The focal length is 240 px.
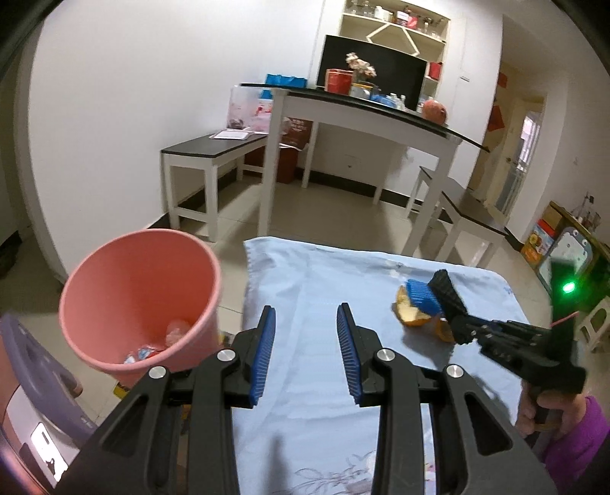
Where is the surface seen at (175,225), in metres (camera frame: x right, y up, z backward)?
(-0.700, 0.137, -1.116)

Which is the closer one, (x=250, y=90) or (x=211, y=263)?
(x=211, y=263)

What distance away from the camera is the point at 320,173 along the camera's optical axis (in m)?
1.915

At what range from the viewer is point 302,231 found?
1.345 metres

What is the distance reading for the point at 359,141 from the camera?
172.2 centimetres

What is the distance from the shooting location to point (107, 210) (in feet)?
2.141

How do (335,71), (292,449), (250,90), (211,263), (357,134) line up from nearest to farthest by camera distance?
(292,449) < (211,263) < (335,71) < (250,90) < (357,134)

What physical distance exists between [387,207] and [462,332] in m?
1.776

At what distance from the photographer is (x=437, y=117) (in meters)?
0.502

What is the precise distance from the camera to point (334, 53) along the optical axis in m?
1.144

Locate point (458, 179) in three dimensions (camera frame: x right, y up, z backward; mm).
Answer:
(1340, 635, -1685)

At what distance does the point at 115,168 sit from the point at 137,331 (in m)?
0.703

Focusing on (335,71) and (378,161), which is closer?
(335,71)

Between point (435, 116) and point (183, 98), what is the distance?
1.097 metres

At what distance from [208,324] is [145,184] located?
3.167 feet

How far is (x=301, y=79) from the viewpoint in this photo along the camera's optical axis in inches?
56.56

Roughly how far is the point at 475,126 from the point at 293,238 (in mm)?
1794

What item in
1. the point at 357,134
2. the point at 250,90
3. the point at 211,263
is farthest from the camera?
the point at 357,134

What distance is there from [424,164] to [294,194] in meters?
1.122

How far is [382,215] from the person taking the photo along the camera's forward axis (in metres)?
1.729

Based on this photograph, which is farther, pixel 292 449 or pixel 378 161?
pixel 378 161

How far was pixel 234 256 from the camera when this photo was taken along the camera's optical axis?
106.5cm

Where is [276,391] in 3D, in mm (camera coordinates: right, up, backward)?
(-28, -130, -189)
